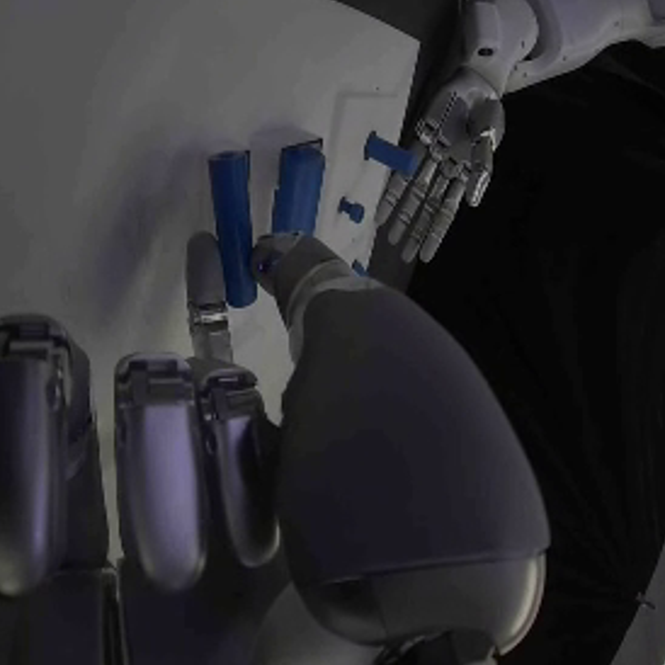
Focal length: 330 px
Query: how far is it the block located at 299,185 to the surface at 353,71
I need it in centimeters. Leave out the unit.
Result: 10.3
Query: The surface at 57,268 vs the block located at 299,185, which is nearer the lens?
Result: surface at 57,268
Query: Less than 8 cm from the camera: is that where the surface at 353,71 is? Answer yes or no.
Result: no
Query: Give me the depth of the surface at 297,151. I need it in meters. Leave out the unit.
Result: 0.155
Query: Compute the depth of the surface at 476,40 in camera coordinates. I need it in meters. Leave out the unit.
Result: 0.285
